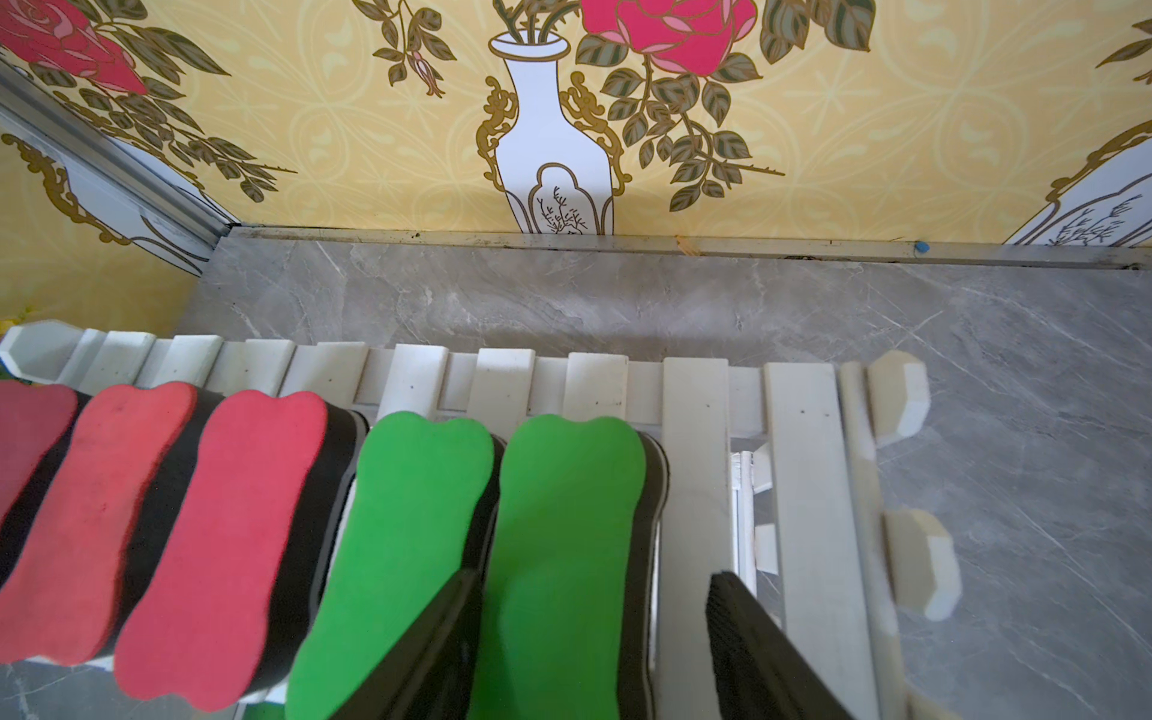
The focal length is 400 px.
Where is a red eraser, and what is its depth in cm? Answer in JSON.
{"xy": [218, 623], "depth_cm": 9.5}
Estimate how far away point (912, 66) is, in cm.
30.8
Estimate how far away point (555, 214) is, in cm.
49.5
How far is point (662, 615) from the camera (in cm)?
10.4
